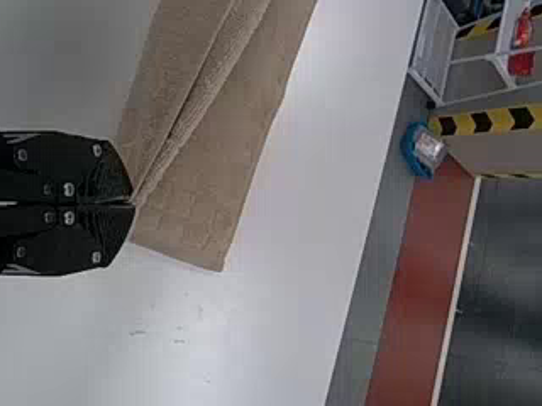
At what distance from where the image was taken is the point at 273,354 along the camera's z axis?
468 millimetres

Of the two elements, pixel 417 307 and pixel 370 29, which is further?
pixel 417 307

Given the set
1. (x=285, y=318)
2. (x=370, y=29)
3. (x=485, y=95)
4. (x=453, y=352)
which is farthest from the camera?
(x=453, y=352)

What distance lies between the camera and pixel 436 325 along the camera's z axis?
2.58 meters

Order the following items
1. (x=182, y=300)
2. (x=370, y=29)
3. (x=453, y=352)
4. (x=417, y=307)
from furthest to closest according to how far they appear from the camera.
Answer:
1. (x=453, y=352)
2. (x=417, y=307)
3. (x=370, y=29)
4. (x=182, y=300)

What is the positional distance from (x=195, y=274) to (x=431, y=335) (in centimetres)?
257.9

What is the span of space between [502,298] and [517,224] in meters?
0.74

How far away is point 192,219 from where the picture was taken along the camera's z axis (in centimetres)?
38.5

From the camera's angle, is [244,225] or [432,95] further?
[432,95]

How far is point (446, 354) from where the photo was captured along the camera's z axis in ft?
8.90

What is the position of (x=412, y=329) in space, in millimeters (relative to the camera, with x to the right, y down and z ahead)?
(896, 804, 2370)

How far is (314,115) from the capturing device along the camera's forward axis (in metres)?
0.50

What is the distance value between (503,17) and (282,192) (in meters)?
1.98

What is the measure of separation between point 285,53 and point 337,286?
1.089 feet

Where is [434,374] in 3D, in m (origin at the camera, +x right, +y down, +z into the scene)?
(1.138, 1.203, 2.604)

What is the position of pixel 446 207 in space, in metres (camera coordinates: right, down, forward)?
(1.213, 0.030, 2.595)

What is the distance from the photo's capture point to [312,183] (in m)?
0.50

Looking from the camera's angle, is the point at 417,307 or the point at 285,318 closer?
the point at 285,318

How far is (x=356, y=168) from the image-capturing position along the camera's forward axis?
0.56m

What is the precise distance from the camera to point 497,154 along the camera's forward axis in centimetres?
234.7

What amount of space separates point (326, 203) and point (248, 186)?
0.14 m

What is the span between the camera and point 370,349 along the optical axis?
6.775 feet

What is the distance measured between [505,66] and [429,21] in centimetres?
55.7
